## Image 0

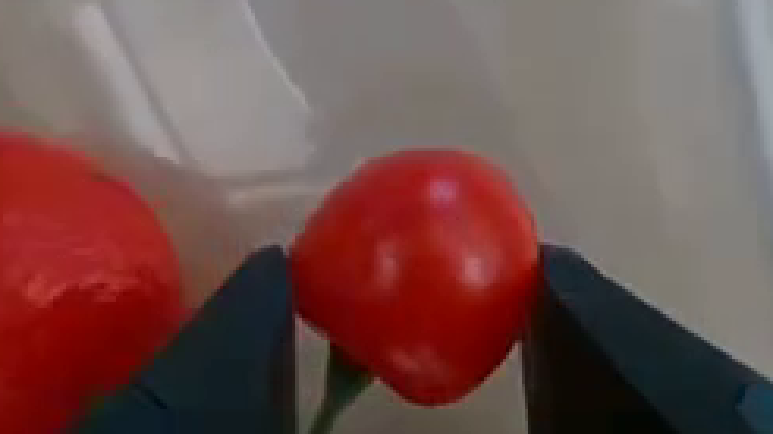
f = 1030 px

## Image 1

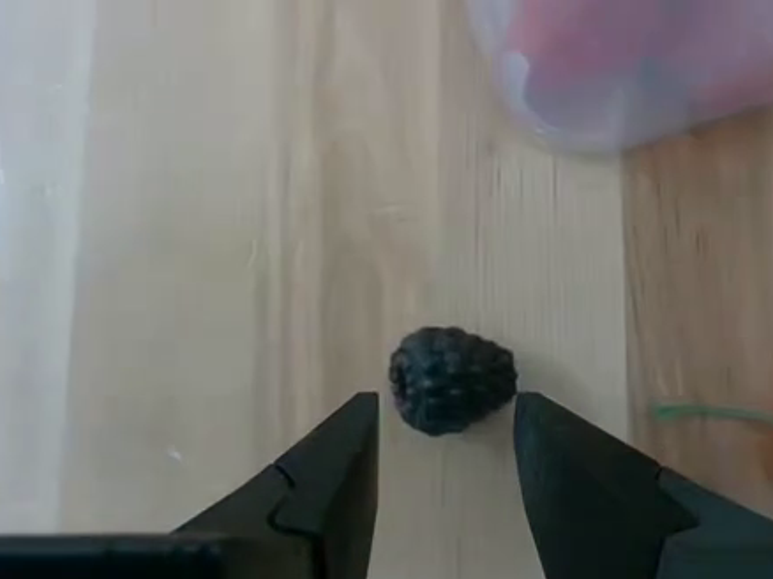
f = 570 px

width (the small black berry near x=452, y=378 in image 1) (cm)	2.7
